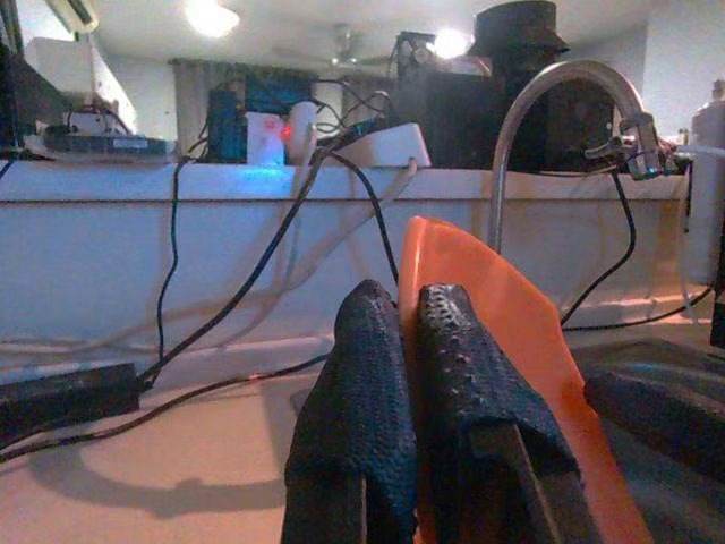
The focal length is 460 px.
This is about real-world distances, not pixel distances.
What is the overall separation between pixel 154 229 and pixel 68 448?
217 mm

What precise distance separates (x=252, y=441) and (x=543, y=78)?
458mm

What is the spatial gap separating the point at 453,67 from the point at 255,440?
586mm

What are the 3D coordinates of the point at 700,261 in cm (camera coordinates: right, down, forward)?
(47.2, -2.3, 63.3)

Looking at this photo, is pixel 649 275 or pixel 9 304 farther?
pixel 649 275

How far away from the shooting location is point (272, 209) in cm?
51.7

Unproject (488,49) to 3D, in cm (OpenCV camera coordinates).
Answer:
(19.7, -36.6, 72.0)

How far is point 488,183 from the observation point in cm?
58.4

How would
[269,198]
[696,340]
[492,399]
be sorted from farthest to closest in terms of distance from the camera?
[696,340]
[269,198]
[492,399]

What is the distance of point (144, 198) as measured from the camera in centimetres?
45.1

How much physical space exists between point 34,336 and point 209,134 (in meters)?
0.283

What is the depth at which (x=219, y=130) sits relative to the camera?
1.751 ft

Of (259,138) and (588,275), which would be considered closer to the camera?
(259,138)

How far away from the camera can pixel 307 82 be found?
0.561m

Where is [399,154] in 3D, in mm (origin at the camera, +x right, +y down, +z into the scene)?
(37, -139, 514)

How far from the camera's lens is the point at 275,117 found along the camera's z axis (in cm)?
54.5

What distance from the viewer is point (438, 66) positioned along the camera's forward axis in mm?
675

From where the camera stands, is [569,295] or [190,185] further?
[569,295]

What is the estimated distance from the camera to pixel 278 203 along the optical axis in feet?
1.696

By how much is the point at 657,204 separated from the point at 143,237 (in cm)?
76.3

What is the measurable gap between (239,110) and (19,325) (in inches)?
12.87

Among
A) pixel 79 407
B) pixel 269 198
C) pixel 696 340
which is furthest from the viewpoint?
pixel 696 340

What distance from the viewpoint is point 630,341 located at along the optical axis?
2.177 ft
